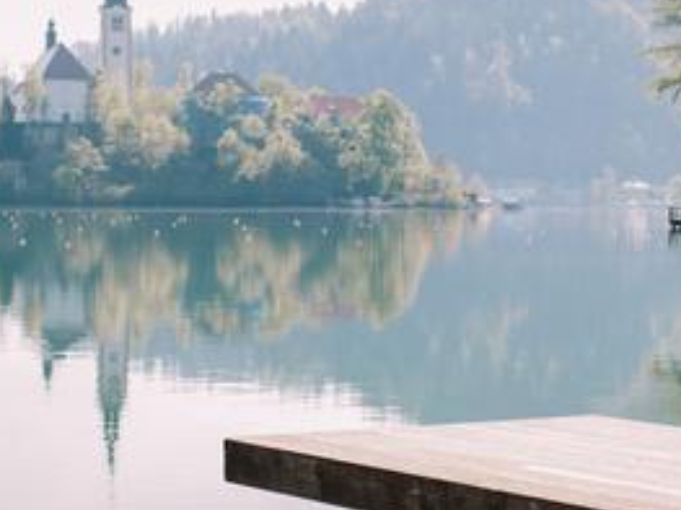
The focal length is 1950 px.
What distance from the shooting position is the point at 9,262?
7600 cm

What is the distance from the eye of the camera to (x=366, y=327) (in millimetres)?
41571

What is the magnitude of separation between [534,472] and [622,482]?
689 mm

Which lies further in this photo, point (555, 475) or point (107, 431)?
point (107, 431)

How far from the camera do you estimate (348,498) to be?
13.8 meters

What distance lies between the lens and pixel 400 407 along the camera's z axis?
26.4 m

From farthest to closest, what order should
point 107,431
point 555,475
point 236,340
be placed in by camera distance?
point 236,340, point 107,431, point 555,475

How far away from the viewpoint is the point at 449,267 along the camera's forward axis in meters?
76.7

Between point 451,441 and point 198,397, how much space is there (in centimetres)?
1269

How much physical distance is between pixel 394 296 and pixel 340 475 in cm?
4065

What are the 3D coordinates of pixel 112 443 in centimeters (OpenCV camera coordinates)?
(-257, 213, 2207)

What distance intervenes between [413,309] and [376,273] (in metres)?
20.1

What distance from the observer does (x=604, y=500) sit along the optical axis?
39.5 feet

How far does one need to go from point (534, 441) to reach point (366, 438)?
128 cm

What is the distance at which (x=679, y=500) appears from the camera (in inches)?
475

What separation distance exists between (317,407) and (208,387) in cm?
271

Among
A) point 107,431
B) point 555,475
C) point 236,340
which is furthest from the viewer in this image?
point 236,340

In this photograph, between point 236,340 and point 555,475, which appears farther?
point 236,340

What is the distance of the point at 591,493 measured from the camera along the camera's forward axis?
12.3m

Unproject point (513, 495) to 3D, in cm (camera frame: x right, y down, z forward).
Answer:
(110, 152, 1236)

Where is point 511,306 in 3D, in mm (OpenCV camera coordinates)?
(4490, 1361, 51235)

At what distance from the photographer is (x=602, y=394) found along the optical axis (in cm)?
2862
